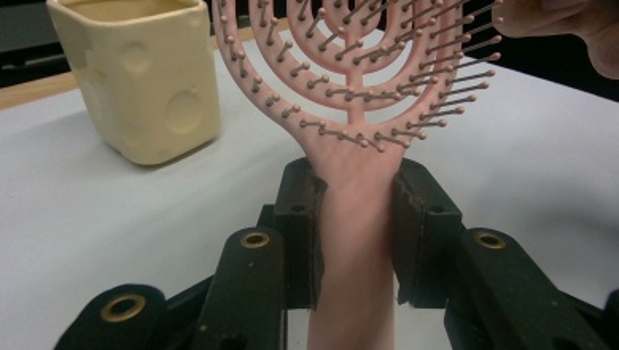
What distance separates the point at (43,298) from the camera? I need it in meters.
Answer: 0.188 meters
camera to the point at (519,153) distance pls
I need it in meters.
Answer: 0.318 meters
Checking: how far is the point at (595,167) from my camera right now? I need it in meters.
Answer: 0.307 meters
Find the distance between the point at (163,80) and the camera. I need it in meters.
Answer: 0.235 meters
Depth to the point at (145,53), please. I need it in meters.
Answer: 0.218 meters
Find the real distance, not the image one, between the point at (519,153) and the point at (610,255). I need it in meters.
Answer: 0.117 meters
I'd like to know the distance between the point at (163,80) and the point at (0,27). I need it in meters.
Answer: 1.572 meters
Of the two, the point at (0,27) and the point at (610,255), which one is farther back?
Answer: the point at (0,27)
